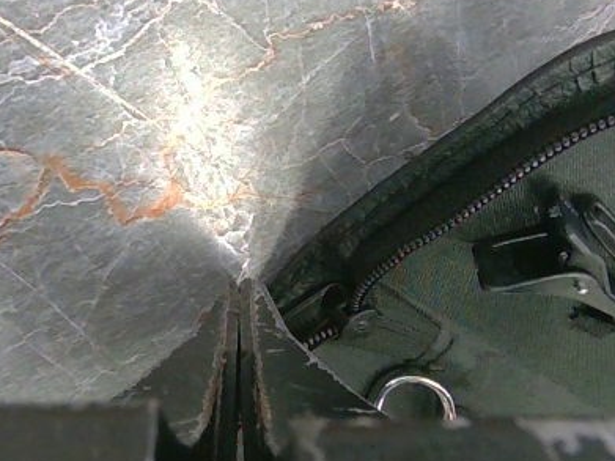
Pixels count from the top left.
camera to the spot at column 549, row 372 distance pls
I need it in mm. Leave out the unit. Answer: 209
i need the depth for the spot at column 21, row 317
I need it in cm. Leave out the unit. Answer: 13.0
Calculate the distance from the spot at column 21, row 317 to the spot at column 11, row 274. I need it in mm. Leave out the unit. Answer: 10
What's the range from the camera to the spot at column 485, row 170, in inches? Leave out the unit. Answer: 6.2
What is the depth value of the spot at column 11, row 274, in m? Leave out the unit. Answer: 0.126
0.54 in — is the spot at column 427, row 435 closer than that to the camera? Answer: nope
